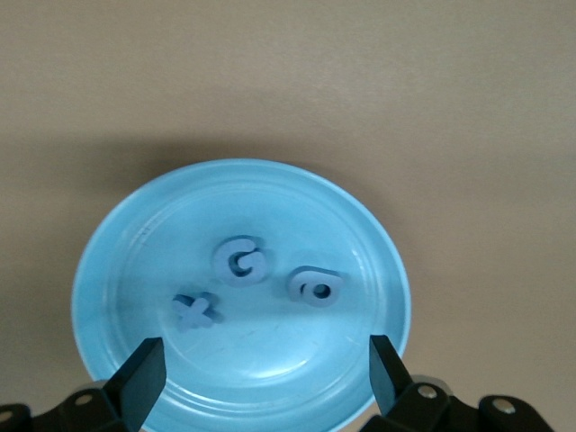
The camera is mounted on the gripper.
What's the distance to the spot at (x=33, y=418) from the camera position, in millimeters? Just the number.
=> 102
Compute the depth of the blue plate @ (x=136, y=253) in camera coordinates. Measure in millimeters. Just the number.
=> 204
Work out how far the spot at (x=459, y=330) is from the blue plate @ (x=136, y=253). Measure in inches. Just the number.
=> 8.6
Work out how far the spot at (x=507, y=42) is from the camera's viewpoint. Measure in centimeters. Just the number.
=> 19.3
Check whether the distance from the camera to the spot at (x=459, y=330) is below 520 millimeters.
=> yes
